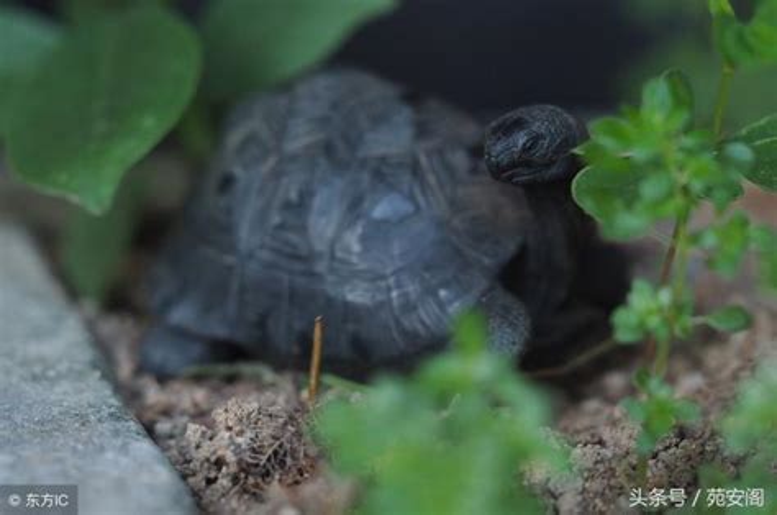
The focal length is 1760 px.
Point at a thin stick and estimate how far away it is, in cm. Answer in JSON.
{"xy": [574, 361], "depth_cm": 35.7}
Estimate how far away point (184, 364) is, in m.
0.376
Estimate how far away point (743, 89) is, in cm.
44.6
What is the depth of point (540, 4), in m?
0.490
